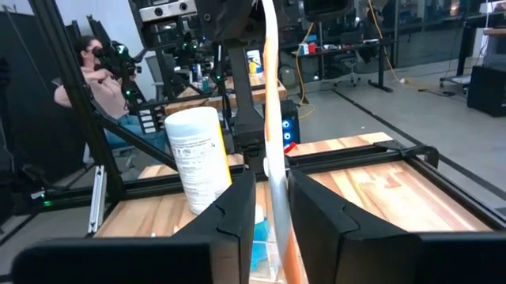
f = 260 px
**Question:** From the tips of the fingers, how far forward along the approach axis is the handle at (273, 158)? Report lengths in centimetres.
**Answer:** ~1.0 cm

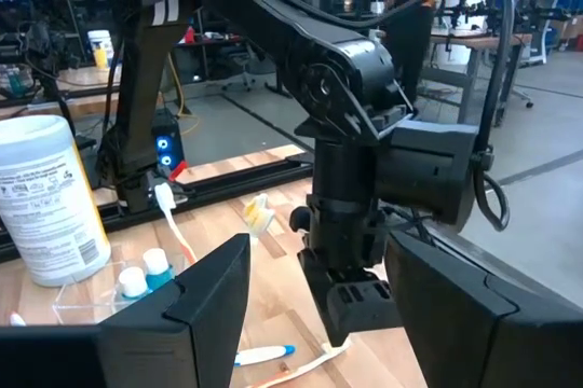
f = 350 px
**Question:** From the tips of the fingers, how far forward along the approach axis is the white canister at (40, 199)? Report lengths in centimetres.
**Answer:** ~29.3 cm

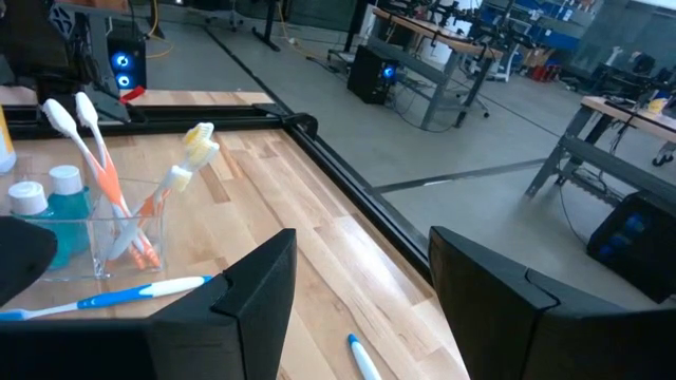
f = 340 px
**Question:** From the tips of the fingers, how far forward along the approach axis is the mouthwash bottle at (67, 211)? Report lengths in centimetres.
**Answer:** ~19.3 cm

